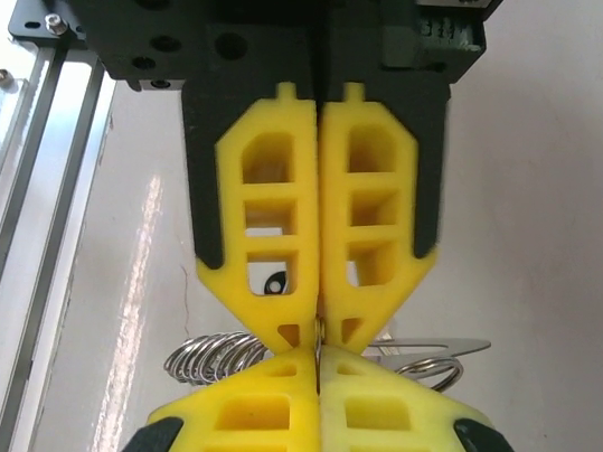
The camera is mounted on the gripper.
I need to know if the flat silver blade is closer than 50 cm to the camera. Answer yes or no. yes
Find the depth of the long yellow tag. not in frame
